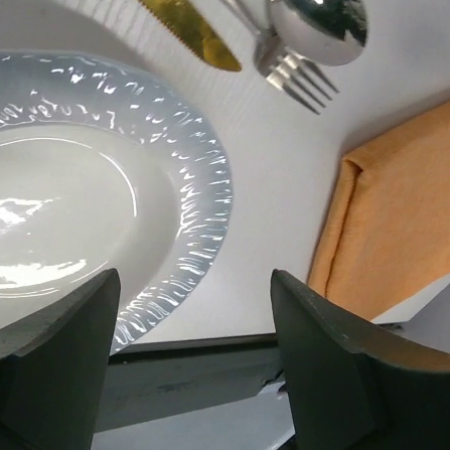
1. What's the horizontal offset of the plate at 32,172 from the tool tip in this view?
It's 8.0 centimeters to the left.
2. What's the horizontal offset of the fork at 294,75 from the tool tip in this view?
It's 6.4 centimeters to the right.
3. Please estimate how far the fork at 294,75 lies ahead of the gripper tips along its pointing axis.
The fork at 294,75 is 14.4 centimeters ahead.
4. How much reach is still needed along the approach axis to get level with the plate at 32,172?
Roughly 7.3 centimeters ahead of the tips.
